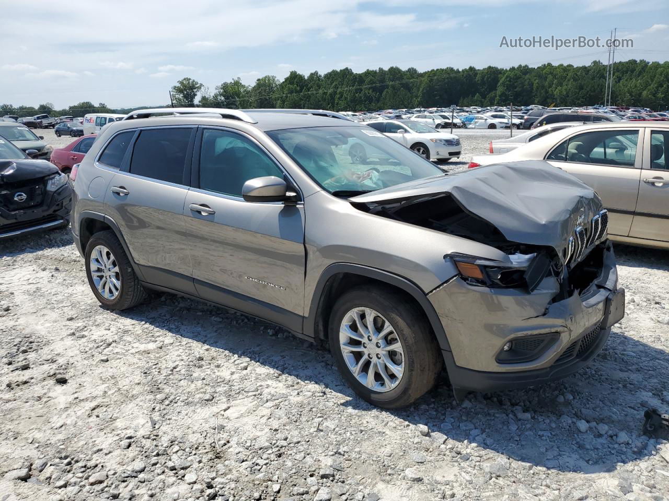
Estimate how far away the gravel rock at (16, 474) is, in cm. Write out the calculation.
Edge pixels: (4, 475), (30, 474)
Actual span ≈ 14.1 cm
Span in pixels = √((30 − 4)² + (475 − 474)²) = 26 px
Focal length ≈ 540 px
Distance = focal length × actual span ÷ span in pixels = 540 × 14.1 ÷ 26 = 292.8 cm
